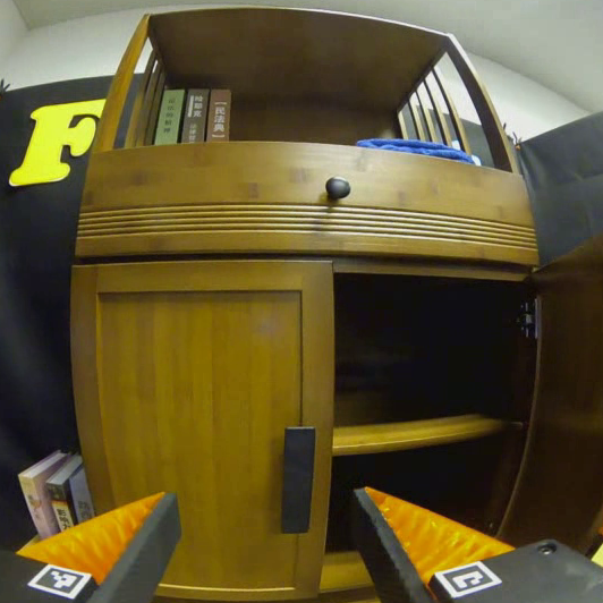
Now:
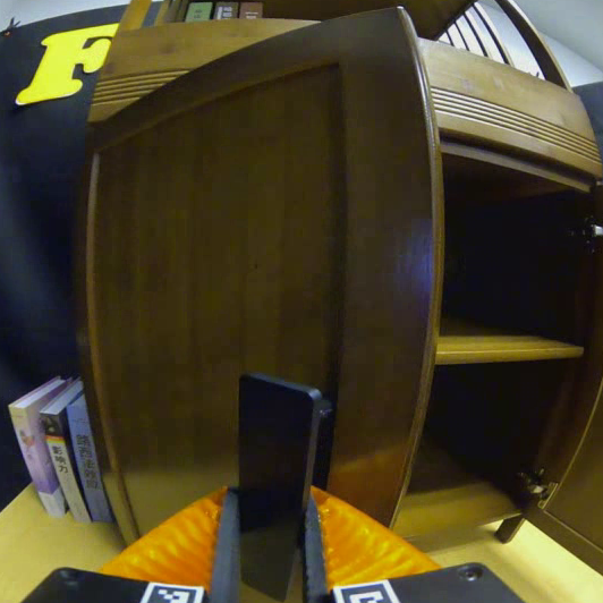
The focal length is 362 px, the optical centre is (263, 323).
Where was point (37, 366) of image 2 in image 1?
[38, 439]
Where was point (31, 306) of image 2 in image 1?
[31, 383]
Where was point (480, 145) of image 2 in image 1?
[409, 260]
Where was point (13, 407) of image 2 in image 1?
[21, 476]
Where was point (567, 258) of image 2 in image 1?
[510, 342]
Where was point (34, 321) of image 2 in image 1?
[34, 396]
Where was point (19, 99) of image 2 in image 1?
[12, 179]
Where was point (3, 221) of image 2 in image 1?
[3, 303]
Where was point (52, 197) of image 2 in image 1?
[47, 284]
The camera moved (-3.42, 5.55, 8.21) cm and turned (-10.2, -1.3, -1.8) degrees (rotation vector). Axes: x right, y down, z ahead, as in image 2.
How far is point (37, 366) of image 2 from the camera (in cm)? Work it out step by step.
Same point in image 1: (38, 439)
Lens distortion: too large to triangulate
Depth ≈ 70.7 cm
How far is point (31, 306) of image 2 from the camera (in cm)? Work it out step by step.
Same point in image 1: (31, 383)
Lens distortion: too large to triangulate
Depth ≈ 68.0 cm
